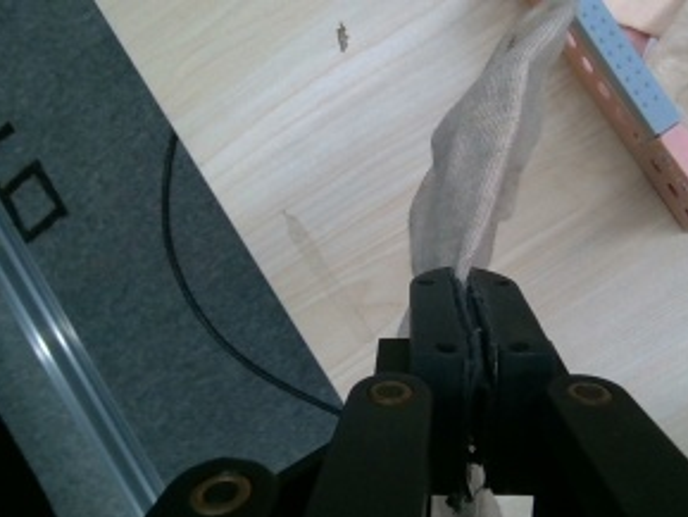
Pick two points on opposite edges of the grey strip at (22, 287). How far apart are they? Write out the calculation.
Physical size ≈ 7.8 cm
Endpoints: (8, 296), (41, 277)
Size in pixels = √((41 - 8)² + (296 - 277)²) = 38 px
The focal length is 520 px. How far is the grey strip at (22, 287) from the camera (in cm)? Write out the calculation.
Distance from the camera = focal length · physical size / size in pixels = 520 · 7.8 / 38 = 106.7 cm
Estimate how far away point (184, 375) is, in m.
1.012
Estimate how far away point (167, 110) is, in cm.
30.5
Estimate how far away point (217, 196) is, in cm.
30.6
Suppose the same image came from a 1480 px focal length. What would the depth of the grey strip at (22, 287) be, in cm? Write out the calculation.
Distance from the camera = focal length · physical size / size in pixels = 1480 · 7.8 / 38 = 303.8 cm
